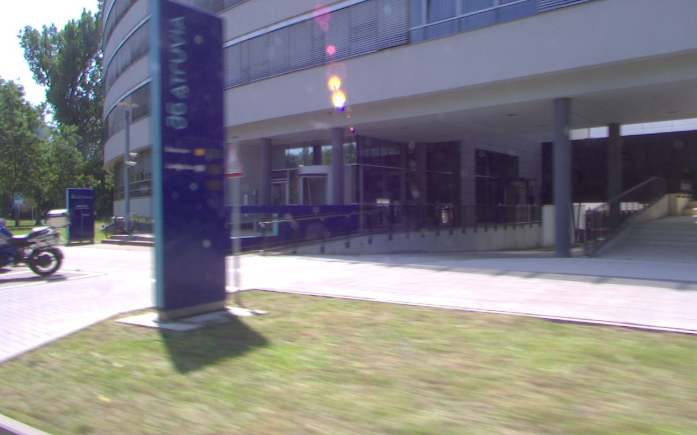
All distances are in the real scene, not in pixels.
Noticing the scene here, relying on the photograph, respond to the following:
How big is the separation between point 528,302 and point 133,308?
5.46 metres

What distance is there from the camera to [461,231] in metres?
22.9

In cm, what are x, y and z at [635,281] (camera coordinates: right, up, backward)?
(482, -103, -871)

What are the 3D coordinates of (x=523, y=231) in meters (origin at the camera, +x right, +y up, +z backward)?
(9.49, -0.71, -28.28)

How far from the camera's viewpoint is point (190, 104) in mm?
6714

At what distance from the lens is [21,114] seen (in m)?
43.1

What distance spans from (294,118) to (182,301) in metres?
14.5

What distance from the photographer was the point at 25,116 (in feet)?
144

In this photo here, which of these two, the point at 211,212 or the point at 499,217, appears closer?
the point at 211,212

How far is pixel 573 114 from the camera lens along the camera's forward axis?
55.0ft

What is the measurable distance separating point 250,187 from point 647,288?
1957 cm

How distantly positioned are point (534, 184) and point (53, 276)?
28.0 meters

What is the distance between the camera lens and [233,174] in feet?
26.3

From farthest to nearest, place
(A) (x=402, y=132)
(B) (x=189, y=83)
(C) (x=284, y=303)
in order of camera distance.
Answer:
(A) (x=402, y=132), (C) (x=284, y=303), (B) (x=189, y=83)

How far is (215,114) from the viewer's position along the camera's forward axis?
23.1 ft

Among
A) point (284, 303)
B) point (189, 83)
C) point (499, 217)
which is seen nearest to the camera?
point (189, 83)

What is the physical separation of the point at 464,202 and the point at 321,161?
24.0 ft

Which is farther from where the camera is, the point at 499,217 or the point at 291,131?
the point at 499,217

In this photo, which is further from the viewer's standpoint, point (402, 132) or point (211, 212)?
point (402, 132)

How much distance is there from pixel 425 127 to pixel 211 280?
13.9 meters

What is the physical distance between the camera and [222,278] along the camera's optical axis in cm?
713

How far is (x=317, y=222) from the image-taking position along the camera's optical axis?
18.1m

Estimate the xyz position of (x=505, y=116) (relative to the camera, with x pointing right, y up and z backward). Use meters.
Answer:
(5.10, 3.18, -16.98)
